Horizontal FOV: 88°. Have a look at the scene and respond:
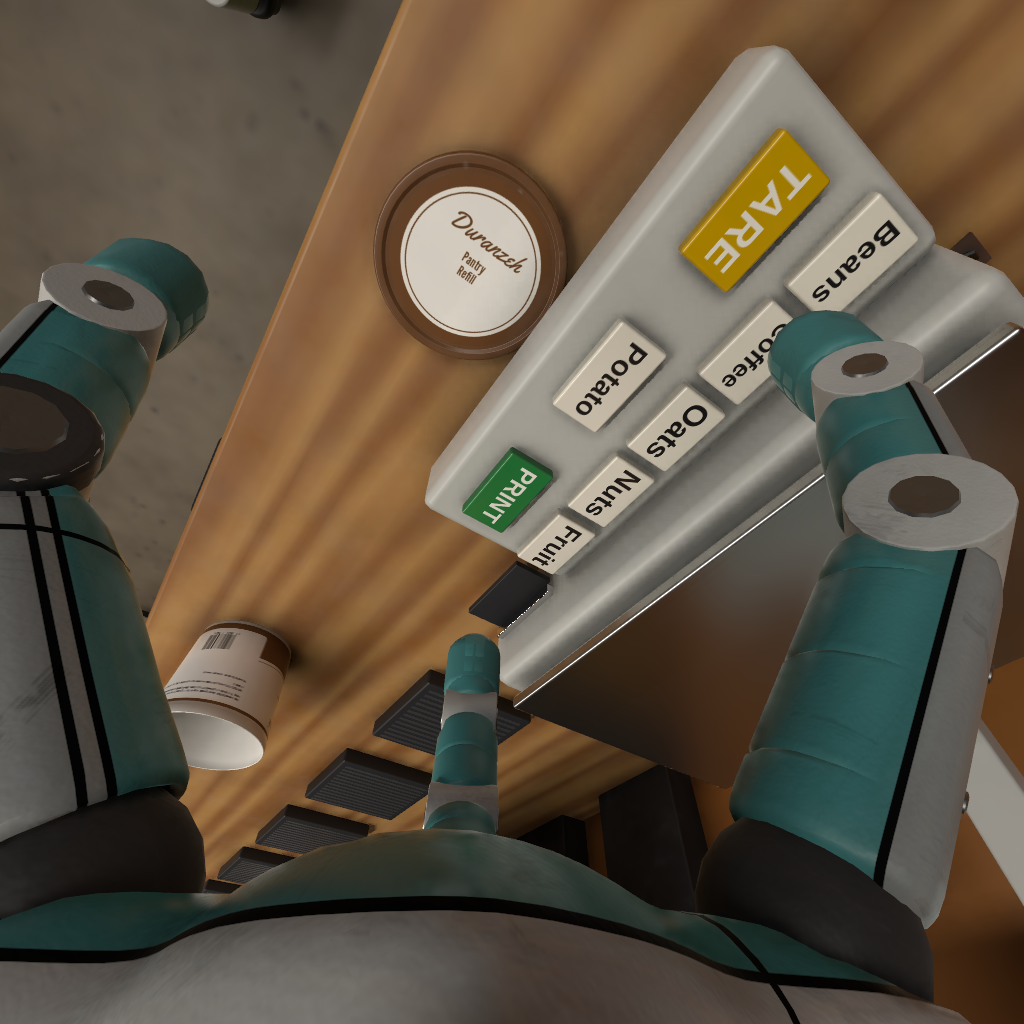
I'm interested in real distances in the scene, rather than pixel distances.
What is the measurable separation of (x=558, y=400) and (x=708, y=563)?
13.0 centimetres

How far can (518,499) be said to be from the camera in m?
0.350

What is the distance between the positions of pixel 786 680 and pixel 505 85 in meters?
0.316

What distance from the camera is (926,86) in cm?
26.7

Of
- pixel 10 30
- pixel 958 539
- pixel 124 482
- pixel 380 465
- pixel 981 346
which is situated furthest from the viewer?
pixel 124 482

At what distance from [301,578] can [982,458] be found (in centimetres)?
50.3

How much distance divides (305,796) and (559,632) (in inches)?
23.45

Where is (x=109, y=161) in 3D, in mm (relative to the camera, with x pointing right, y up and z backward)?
(-800, 697, -1048)

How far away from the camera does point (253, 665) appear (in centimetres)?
51.1

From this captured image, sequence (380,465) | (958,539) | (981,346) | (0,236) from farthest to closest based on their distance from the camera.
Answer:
(0,236), (380,465), (981,346), (958,539)

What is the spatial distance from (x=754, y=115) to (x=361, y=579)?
43.8 cm

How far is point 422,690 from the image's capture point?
1.922 feet

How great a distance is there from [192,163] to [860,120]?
122.7cm

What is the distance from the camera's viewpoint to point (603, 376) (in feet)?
0.965

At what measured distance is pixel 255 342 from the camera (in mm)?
1281

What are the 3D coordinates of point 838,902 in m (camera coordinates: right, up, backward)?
(0.027, -0.032, -0.043)

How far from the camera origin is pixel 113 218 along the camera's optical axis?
1112 millimetres

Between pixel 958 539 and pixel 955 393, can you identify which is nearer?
pixel 958 539

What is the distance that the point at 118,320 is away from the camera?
8.2cm

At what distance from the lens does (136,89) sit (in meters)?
0.976

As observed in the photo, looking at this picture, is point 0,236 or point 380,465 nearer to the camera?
point 380,465

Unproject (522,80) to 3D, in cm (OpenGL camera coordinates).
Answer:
(0.5, 21.8, -26.7)
